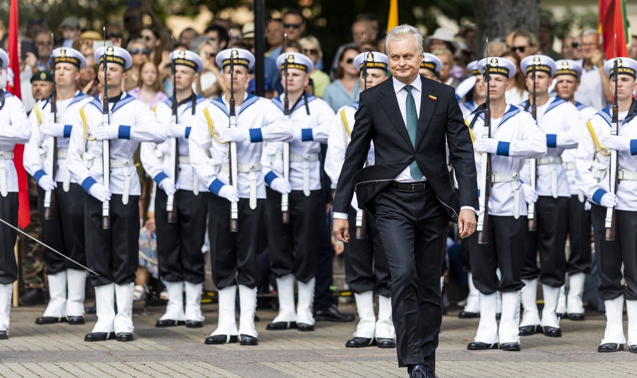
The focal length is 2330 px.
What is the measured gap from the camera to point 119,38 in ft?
83.9

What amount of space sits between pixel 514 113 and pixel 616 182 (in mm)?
1079

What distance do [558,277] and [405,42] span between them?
6.86 meters

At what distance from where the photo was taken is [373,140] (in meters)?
14.5

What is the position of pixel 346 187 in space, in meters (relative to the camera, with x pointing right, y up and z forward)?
(0.17, 0.01, 14.45)

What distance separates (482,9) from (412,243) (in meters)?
14.9

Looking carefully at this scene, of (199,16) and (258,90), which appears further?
(199,16)

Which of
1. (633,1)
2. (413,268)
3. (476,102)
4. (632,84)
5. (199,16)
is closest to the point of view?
(413,268)

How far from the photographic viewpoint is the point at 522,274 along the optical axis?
2028cm

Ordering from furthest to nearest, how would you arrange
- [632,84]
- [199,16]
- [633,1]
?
1. [633,1]
2. [199,16]
3. [632,84]

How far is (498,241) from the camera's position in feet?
60.9

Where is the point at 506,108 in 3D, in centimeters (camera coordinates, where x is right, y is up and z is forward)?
(152, 65, 1878)

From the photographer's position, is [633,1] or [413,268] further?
[633,1]

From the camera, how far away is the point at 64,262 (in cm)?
2111

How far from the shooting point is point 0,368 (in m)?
15.9

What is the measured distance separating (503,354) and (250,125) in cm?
284

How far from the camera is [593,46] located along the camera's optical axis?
2530cm

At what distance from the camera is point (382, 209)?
14313mm

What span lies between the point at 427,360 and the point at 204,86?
9623 millimetres

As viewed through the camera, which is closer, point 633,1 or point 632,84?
point 632,84

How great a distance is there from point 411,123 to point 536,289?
21.6ft

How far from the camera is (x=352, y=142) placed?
14.5 m

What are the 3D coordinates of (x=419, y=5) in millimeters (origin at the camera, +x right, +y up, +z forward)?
(1589, 2872, 36498)
